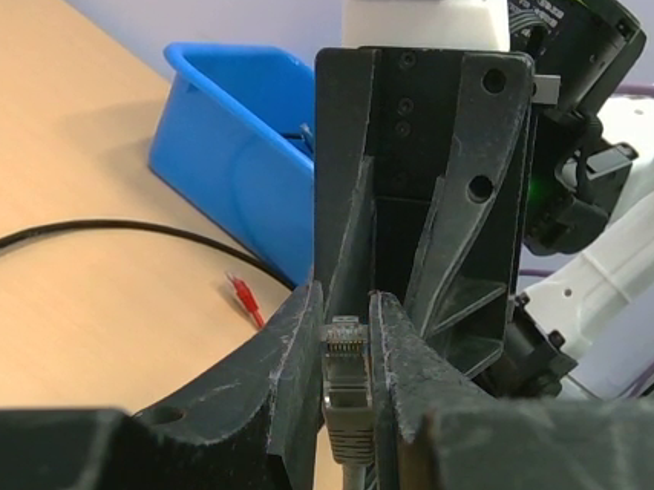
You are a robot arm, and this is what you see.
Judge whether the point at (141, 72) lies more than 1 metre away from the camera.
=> no
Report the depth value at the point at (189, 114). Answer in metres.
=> 0.580
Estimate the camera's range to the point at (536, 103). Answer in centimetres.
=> 19.4
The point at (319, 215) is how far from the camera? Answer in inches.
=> 7.3
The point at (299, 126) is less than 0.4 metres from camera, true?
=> no
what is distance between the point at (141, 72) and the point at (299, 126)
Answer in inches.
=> 8.7
